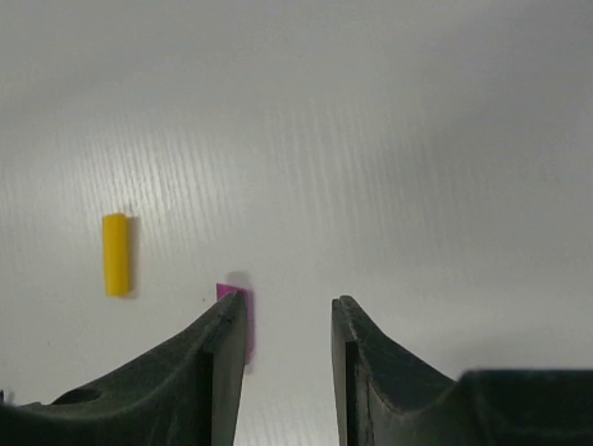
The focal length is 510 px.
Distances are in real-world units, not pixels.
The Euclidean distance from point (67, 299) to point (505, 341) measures 220 millimeters.
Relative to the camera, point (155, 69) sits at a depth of 265 millimeters.
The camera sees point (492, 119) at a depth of 220 millimeters.
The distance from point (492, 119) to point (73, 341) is 236 millimeters.
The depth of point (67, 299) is 269 millimeters.
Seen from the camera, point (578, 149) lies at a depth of 210 millimeters.
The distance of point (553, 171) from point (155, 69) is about 199 millimeters.
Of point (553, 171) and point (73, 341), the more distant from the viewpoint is point (73, 341).
